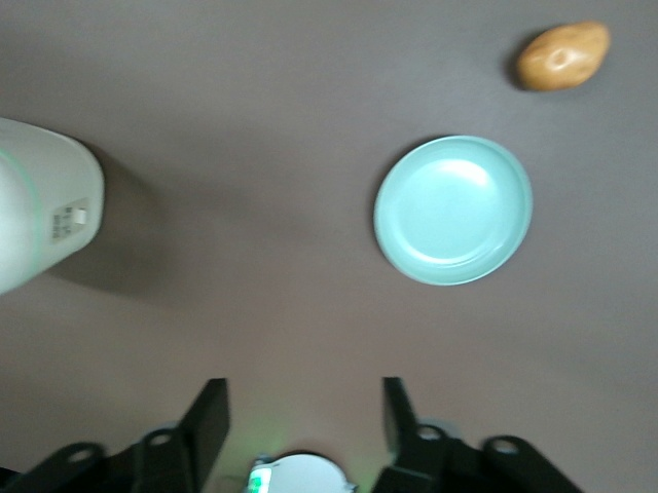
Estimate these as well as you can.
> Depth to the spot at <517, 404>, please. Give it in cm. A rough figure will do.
64
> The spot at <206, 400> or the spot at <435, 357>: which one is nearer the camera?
spot at <206, 400>
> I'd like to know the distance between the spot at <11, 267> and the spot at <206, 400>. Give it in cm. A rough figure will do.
38
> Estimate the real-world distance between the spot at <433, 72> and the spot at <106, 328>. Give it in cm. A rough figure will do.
59
